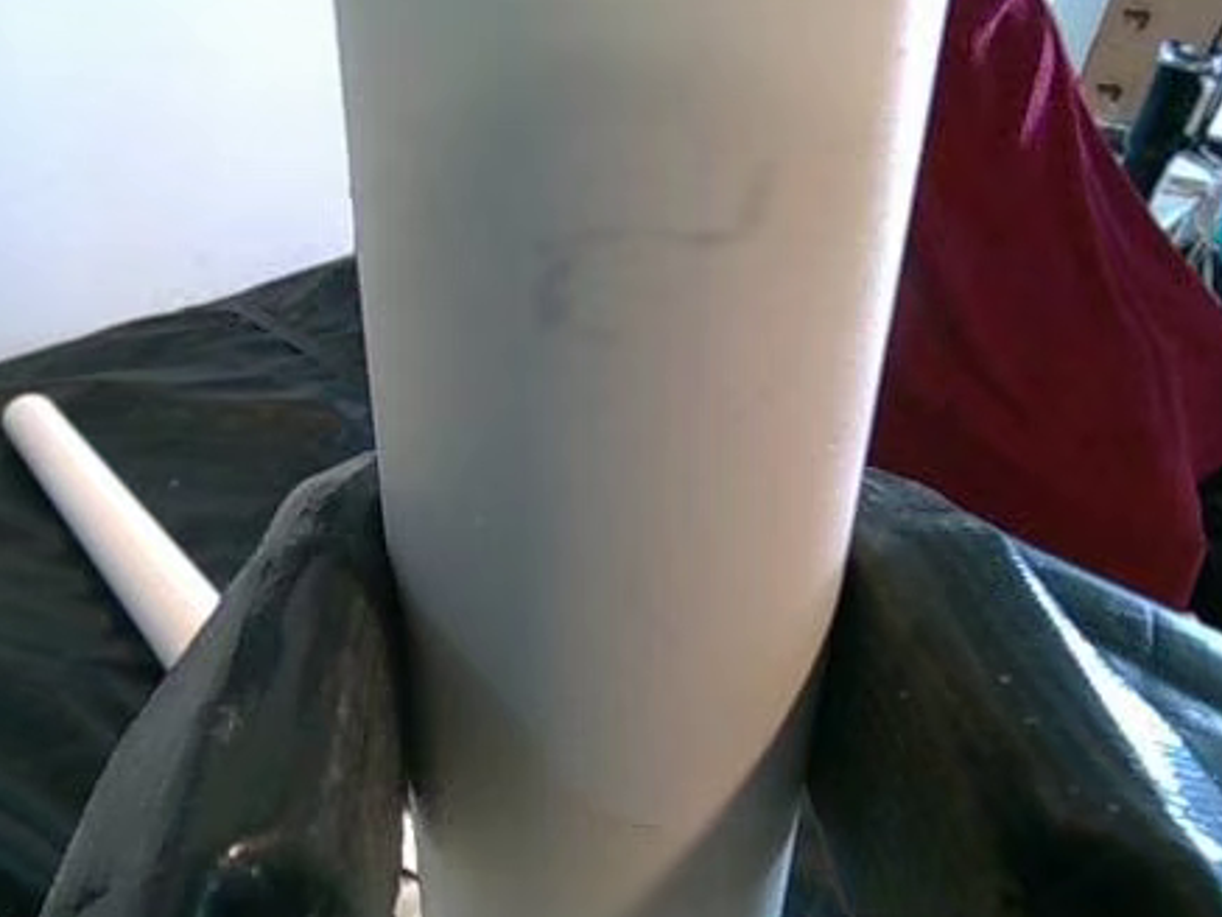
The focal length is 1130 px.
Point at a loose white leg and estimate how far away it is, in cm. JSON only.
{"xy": [104, 510], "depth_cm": 54.2}
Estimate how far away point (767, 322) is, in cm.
6.3
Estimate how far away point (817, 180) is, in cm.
6.1
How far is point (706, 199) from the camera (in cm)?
6.0
